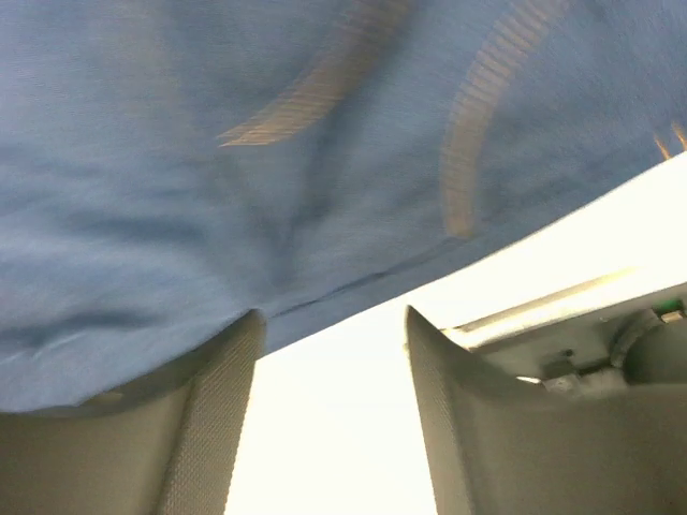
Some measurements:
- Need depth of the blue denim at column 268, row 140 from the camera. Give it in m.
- 0.211 meters.
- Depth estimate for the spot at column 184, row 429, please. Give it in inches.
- 3.0 inches.
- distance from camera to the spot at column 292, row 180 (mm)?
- About 220 millimeters.
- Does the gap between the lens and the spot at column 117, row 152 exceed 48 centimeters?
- no
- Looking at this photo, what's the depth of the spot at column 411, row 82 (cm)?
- The depth is 18.2 centimeters.
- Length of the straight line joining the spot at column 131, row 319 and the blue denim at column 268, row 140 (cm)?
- Approximately 18.7 centimeters.
